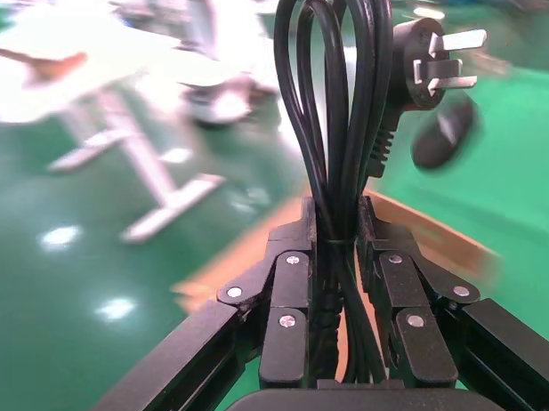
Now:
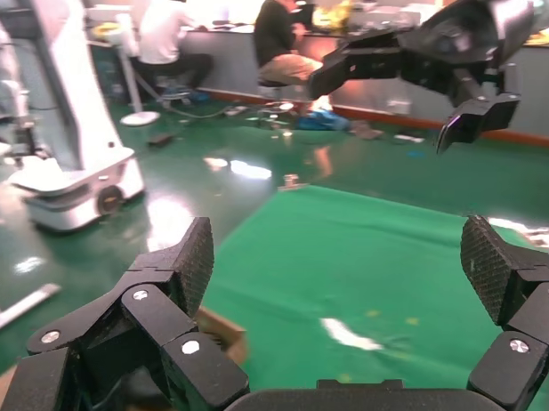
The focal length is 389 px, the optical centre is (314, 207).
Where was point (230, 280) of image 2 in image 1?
[445, 185]
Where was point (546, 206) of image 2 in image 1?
out of view
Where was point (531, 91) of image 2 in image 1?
out of view
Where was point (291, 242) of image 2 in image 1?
[515, 141]
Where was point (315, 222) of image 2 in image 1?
[544, 116]
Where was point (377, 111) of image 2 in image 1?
out of view
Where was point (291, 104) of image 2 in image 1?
out of view
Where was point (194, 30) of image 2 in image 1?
out of view
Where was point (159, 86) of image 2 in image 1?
out of view
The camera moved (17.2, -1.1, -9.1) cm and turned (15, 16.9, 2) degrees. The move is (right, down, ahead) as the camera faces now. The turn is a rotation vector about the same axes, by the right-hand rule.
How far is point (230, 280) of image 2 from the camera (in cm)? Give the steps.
Same point in image 1: (445, 185)
Lens distortion: small
Corrected for the turn = (445, 185) rotated by (-15, -16.9, -2) degrees = (327, 285)
Parallax in x = 327 - 230 = 97 px
Pixels from centre = 327 - 314 = 13 px
Depth = (focal length * move right - pixels from centre * move ahead) / parallax = (389 * 17.2 - 13 * (-9.1)) / 97 = (6690.8 - (-118.3)) / 97 = 6809.1 / 97 = 70.2 cm
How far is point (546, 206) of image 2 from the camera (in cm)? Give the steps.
Same point in image 1: out of view, so can't triangulate
Estimated depth ~ 224.7 cm
